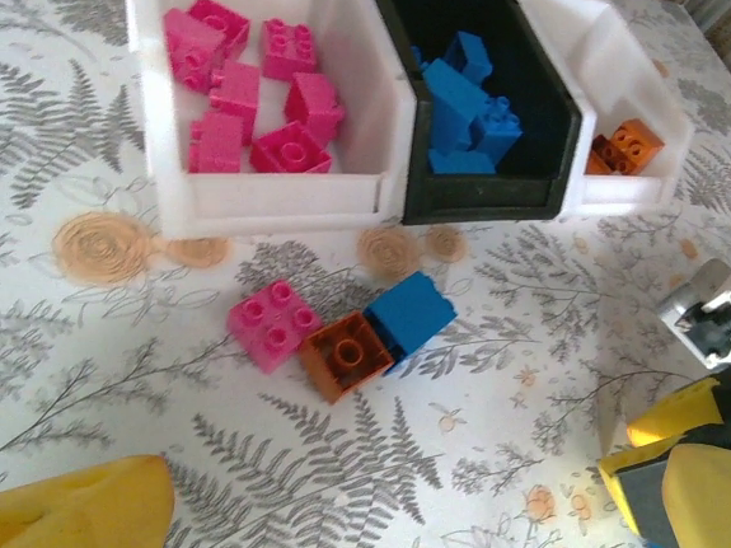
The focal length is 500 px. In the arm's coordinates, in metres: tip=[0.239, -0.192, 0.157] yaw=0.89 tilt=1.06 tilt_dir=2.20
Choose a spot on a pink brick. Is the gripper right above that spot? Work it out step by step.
Pink brick: pixel (289, 46)
Where the gripper would land: (275, 542)
Gap right in the picture ≈ -0.035 m (measured parallel to the ground, though from here the point appears right of the landing spot)
Gap up in the picture ≈ 0.278 m
Picture right, in the arm's axes = (cos(yaw), sin(yaw)) = (cos(0.89), sin(0.89)) = (0.629, 0.777)
Picture up, in the arm's axes = (-sin(yaw), cos(yaw)) = (-0.777, 0.629)
Move = gap right × picture right + gap up × picture up = -0.035 × (0.629, 0.777) + 0.278 × (-0.777, 0.629) = (-0.238, 0.148) m
Target = tip + move = (0.239, -0.192) + (-0.238, 0.148) = (0.001, -0.044) m
Length of the move = √((-0.238)² + 0.148²) = 0.280 m
Lined up (within 0.02 m)? 0.280 ≥ 0.02, so no
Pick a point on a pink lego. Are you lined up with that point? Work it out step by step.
Pink lego: pixel (271, 322)
Where the gripper would land: (275, 542)
Gap right in the picture ≈ -0.018 m
Gap up in the picture ≈ 0.089 m
Picture right, in the arm's axes = (cos(yaw), sin(yaw)) = (cos(0.89), sin(0.89)) = (0.629, 0.777)
Picture up, in the arm's axes = (-sin(yaw), cos(yaw)) = (-0.777, 0.629)
Move = gap right × picture right + gap up × picture up = -0.018 × (0.629, 0.777) + 0.089 × (-0.777, 0.629) = (-0.080, 0.042) m
Target = tip + move = (0.239, -0.192) + (-0.080, 0.042) = (0.159, -0.150) m
Length of the move = √((-0.080)² + 0.042²) = 0.090 m
Lined up (within 0.02 m)? 0.090 ≥ 0.02, so no
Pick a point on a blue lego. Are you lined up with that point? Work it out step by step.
Blue lego: pixel (412, 312)
Where the gripper would land: (275, 542)
Gap right in the picture ≈ 0.048 m
Gap up in the picture ≈ 0.102 m
Picture right, in the arm's axes = (cos(yaw), sin(yaw)) = (cos(0.89), sin(0.89)) = (0.629, 0.777)
Picture up, in the arm's axes = (-sin(yaw), cos(yaw)) = (-0.777, 0.629)
Move = gap right × picture right + gap up × picture up = 0.048 × (0.629, 0.777) + 0.102 × (-0.777, 0.629) = (-0.049, 0.101) m
Target = tip + move = (0.239, -0.192) + (-0.049, 0.101) = (0.190, -0.091) m
Length of the move = √((-0.049)² + 0.101²) = 0.112 m
Lined up (within 0.02 m)? 0.112 ≥ 0.02, so no
